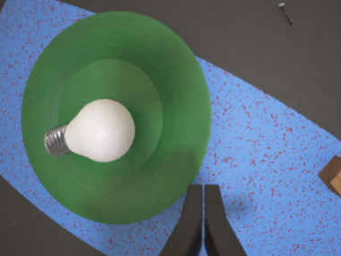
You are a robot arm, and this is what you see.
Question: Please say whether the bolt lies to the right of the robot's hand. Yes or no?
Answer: yes

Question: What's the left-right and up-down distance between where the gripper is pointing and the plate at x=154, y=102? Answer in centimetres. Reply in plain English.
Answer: Translate 4.3 cm left and 1.5 cm up.

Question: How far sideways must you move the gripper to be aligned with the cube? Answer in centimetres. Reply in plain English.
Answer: Probably 12.0 cm right.

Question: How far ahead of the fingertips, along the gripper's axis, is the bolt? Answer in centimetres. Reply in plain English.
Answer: Approx. 13.5 cm.

